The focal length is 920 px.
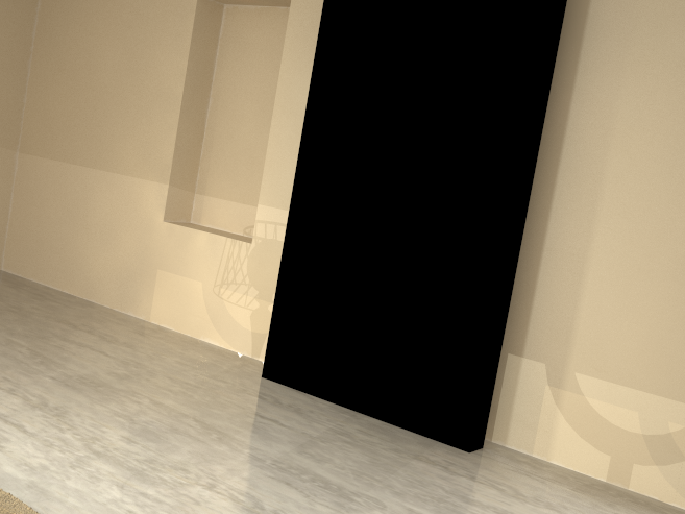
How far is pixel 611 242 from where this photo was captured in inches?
155

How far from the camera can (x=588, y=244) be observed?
3979 millimetres

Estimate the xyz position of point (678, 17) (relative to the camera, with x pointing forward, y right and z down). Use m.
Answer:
(3.78, 1.35, -0.97)

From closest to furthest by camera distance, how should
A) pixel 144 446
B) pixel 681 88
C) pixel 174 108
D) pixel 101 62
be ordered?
pixel 144 446 → pixel 681 88 → pixel 174 108 → pixel 101 62

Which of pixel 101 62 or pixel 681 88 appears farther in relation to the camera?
pixel 101 62

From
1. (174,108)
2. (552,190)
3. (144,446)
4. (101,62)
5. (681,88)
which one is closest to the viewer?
(144,446)

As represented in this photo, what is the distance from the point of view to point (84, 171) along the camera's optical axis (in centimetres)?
582

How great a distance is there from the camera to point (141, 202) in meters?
5.53

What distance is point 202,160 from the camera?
18.2ft

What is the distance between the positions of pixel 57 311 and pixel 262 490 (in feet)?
8.67

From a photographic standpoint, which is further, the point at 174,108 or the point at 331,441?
the point at 174,108

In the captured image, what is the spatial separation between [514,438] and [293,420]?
0.99 metres

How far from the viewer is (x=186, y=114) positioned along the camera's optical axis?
540cm

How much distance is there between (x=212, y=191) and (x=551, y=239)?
88.3 inches

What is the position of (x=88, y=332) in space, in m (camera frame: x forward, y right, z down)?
(4.94, -1.38, 0.41)

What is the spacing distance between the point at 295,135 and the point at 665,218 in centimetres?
195

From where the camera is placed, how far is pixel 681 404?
12.3 ft

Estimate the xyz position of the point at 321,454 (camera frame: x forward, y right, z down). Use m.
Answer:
(3.61, -0.08, 0.77)

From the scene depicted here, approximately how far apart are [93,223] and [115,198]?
0.25 metres

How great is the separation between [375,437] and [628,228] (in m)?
1.37

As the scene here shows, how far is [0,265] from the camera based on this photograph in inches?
248

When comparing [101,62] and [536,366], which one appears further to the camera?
[101,62]

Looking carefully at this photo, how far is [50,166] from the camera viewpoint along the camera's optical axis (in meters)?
6.02
